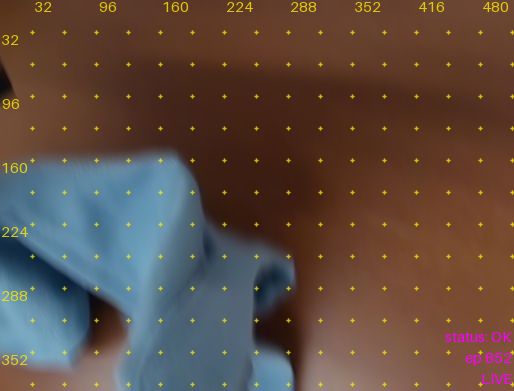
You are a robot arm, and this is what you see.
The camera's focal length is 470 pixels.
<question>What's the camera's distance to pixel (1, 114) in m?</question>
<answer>0.389m</answer>
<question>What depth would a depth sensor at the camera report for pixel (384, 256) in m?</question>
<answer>0.284m</answer>
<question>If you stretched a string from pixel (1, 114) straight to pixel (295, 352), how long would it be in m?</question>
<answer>0.331m</answer>
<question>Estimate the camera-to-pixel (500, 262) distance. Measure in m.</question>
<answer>0.262m</answer>
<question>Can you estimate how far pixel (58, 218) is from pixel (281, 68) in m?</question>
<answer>0.179m</answer>
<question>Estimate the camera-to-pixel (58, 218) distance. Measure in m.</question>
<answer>0.224m</answer>
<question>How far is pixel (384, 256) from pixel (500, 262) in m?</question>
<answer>0.078m</answer>
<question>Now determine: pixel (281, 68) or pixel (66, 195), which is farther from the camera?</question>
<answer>pixel (281, 68)</answer>
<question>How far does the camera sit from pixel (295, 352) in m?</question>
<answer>0.293m</answer>
